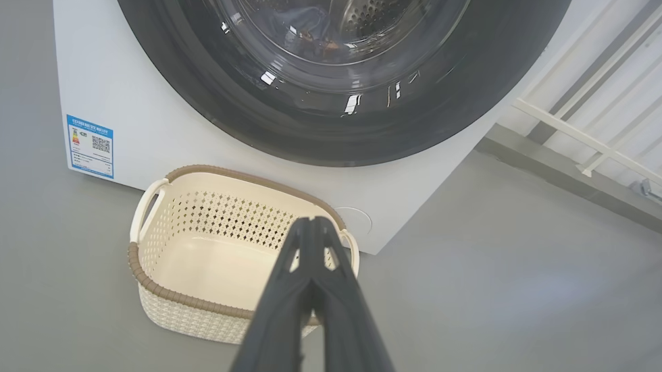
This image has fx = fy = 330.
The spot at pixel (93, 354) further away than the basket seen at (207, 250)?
No

